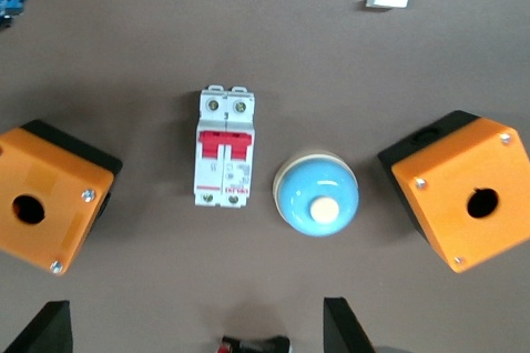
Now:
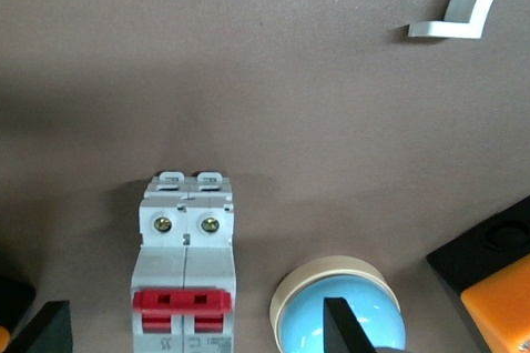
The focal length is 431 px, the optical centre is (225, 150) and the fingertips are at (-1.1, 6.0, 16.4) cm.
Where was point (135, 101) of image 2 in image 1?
[196, 40]
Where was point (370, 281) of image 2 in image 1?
[339, 164]
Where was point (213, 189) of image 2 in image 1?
[242, 93]
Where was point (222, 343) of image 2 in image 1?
[244, 168]
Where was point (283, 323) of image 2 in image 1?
[281, 188]
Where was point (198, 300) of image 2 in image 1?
[234, 139]
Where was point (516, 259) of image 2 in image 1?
[426, 145]
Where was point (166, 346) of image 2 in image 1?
[214, 169]
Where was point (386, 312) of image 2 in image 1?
[348, 185]
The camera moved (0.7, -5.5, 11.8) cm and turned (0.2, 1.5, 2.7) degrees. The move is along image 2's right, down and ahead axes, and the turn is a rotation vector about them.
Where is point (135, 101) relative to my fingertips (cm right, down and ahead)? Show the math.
In image 1: (196, 40)
Lens distortion: small
With the camera's turn undone = (196, 40) rotated by (-0.2, -1.5, -2.7) degrees = (180, 43)
Shift in y = 43 - 101 = -58 px
Pixels from centre = 43 - 150 = -107 px
Depth = (focal length × move down - pixels from centre × move ahead) / shift = (431 × (-5.5) - (-107) × 11.8) / (-58) = (-2370.5 - (-1262.6)) / (-58) = -1107.9 / (-58) = 19.1 cm
Right of the camera = (x - centre x) × depth / focal length = (135 - 225) × 19.1 / 431 = -4.0 cm
Down from the camera = (y - centre y) × depth / focal length = (101 - 150) × 19.1 / 431 = -2.2 cm
From the fingertips = (right, down, depth) - fingertips = (-4.0, -2.2, 19.1) - (-1.1, 6.0, 16.4) = (-2.9, -8.2, 2.7) cm
Between the fingers? no
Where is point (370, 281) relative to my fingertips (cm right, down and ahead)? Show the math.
In image 1: (339, 164)
Lens distortion: small
With the camera's turn undone = (339, 164) rotated by (-0.2, -1.5, -2.7) degrees = (328, 160)
Shift in y = 160 - 281 = -121 px
Pixels from centre = 160 - 150 = 10 px
Depth = (focal length × move down - pixels from centre × move ahead) / shift = (431 × (-5.5) - 10 × 11.8) / (-121) = (-2370.5 - 118) / (-121) = -2488.5 / (-121) = 20.6 cm
Right of the camera = (x - centre x) × depth / focal length = (370 - 225) × 20.6 / 431 = 6.9 cm
Down from the camera = (y - centre y) × depth / focal length = (281 - 150) × 20.6 / 431 = 6.3 cm
From the fingertips = (right, down, depth) - fingertips = (6.9, 6.3, 20.6) - (-1.1, 6.0, 16.4) = (8.0, 0.3, 4.2) cm
Between the fingers? no
